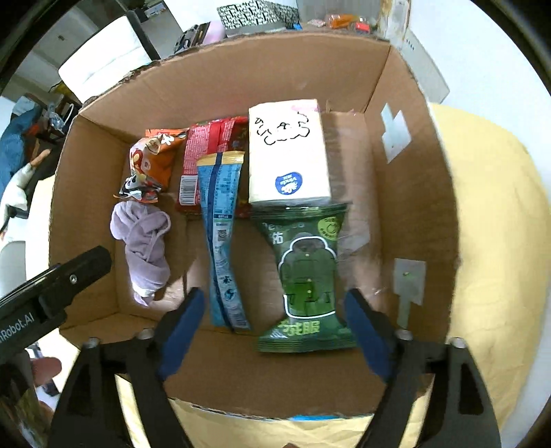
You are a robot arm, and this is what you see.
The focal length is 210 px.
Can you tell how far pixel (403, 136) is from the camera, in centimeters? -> approximately 13.3 cm
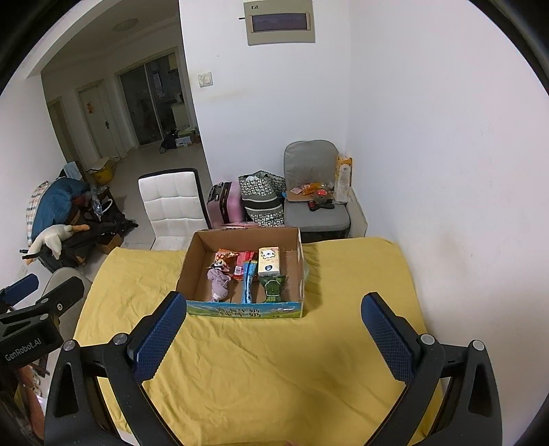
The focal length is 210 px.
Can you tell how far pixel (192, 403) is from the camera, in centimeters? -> approximately 38.2 cm
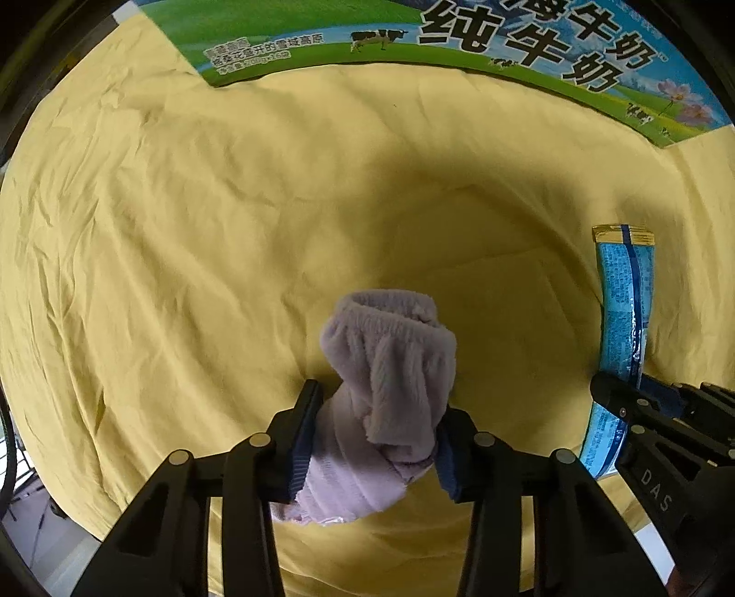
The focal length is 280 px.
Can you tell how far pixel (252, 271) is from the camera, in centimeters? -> approximately 11.9 cm
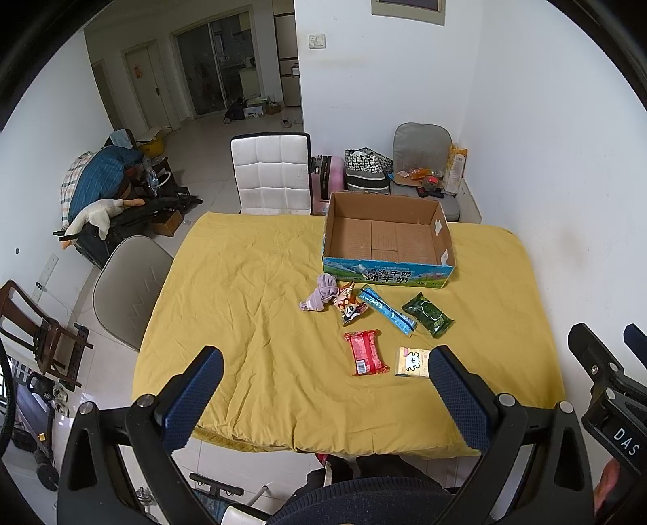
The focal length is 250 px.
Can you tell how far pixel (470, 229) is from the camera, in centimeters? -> approximately 74.6 cm
